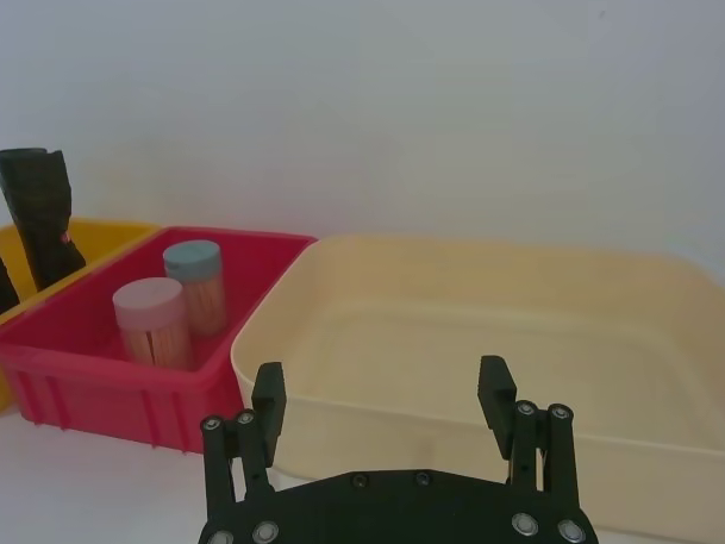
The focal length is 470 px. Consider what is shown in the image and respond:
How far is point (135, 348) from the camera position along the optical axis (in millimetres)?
345

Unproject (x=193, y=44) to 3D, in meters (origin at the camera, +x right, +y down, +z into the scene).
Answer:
(-0.177, -0.238, 0.483)

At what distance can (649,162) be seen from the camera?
0.418 meters

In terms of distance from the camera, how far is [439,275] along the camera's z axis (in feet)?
1.524

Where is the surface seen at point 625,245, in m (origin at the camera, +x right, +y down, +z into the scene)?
(0.258, -0.026, 0.456)

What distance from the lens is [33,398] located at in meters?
0.326

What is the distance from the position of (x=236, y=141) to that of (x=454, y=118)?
24.2 centimetres

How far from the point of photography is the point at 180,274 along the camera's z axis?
0.399 m

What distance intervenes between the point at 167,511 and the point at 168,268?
0.645 ft

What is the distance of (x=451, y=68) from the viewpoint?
1.418ft

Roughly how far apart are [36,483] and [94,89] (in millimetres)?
430

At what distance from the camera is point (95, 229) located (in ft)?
1.713

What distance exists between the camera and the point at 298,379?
1.237ft

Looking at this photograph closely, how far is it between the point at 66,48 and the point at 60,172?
0.199m

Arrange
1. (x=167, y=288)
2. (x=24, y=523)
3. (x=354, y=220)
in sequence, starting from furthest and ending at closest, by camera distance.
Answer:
1. (x=354, y=220)
2. (x=167, y=288)
3. (x=24, y=523)

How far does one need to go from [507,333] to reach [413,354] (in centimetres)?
9.1

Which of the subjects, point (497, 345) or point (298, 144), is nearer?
point (497, 345)

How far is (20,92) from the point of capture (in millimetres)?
555

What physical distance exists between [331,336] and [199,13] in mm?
350

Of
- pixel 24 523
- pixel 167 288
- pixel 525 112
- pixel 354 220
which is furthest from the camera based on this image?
pixel 354 220

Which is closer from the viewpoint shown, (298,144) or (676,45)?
(676,45)

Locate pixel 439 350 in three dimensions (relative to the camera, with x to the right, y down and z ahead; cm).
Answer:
(6.8, 6.9, 41.5)

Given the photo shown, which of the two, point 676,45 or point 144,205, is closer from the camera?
point 676,45
